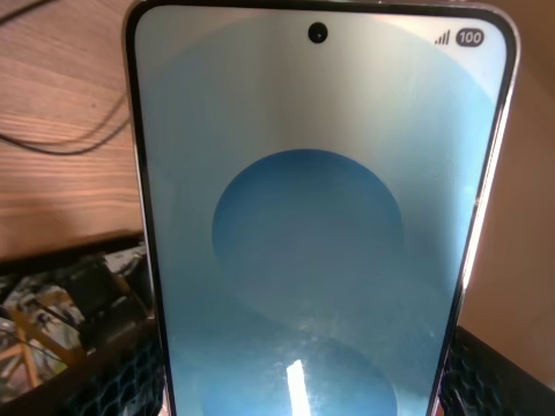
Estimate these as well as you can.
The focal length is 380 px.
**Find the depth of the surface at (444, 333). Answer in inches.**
About 3 in.

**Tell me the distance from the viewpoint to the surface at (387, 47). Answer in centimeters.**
About 6 cm.

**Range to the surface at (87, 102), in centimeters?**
About 34 cm.

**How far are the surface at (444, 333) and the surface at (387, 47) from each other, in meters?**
About 0.06 m.

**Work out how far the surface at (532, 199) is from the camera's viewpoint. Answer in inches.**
About 31 in.

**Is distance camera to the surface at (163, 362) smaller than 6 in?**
Yes.

